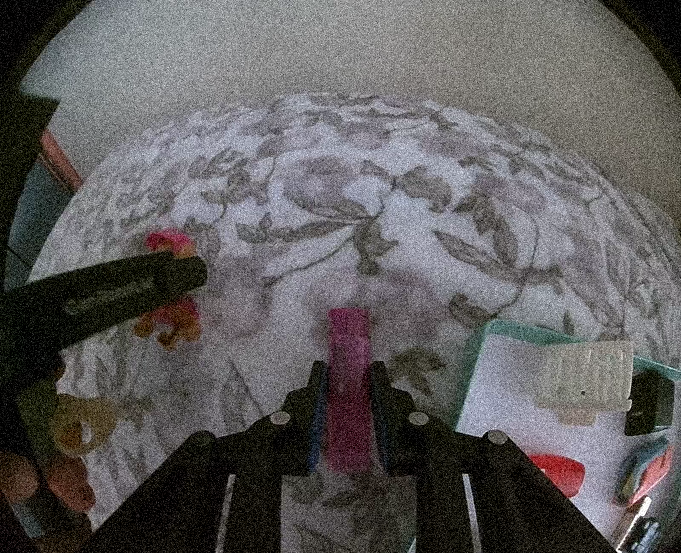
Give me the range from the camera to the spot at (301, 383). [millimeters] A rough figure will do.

Approximately 130 millimeters.

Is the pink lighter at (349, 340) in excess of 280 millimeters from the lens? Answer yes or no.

No.

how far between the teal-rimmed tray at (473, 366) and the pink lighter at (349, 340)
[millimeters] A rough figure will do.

Approximately 56 millimeters.

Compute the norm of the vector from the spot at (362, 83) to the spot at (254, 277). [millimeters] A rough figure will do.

Approximately 319 millimeters.

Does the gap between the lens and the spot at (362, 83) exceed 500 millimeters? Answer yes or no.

No.

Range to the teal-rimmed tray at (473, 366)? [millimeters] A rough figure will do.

Approximately 96 millimeters.

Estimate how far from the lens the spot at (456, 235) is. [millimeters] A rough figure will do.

Approximately 153 millimeters.

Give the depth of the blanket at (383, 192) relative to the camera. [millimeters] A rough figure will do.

Approximately 169 millimeters.

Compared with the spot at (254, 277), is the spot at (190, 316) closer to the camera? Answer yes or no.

Yes.

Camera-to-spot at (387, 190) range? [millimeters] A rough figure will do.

Approximately 169 millimeters.

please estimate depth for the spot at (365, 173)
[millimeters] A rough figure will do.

Approximately 187 millimeters.

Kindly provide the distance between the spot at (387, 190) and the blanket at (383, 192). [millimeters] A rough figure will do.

Approximately 3 millimeters.

